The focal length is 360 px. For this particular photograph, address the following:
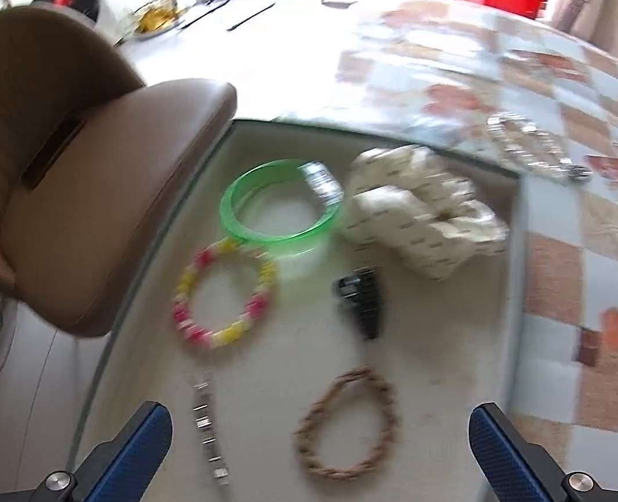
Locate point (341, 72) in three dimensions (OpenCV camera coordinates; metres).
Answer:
(0.031, -0.181, 0.330)

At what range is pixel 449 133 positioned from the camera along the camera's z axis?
275mm

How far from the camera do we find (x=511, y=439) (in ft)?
0.25

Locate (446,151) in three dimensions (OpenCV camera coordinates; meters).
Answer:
(0.088, -0.067, 0.217)

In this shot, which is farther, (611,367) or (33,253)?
(33,253)

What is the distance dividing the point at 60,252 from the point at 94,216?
7.3cm

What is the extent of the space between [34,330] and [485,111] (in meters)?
1.24

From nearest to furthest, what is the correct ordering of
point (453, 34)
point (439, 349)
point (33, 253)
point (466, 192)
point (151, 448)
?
point (151, 448) < point (439, 349) < point (466, 192) < point (453, 34) < point (33, 253)

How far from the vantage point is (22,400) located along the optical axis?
0.77m

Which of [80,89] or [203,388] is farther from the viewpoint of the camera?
[80,89]

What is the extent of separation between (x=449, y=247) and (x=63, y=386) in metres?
1.04

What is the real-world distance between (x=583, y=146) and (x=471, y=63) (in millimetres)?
148

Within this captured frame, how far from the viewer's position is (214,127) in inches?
20.87

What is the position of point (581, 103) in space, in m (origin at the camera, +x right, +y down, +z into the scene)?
(0.296, -0.179, 0.291)

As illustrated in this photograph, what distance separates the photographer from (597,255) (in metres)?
0.21

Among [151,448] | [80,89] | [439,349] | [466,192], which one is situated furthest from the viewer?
[80,89]

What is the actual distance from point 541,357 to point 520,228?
0.08 metres

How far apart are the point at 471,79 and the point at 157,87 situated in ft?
1.78

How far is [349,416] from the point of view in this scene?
17.2cm

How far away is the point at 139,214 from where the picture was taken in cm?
43.9

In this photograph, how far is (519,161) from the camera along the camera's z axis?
0.833 feet

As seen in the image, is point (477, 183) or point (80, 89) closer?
point (477, 183)

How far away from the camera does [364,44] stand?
35.7 cm
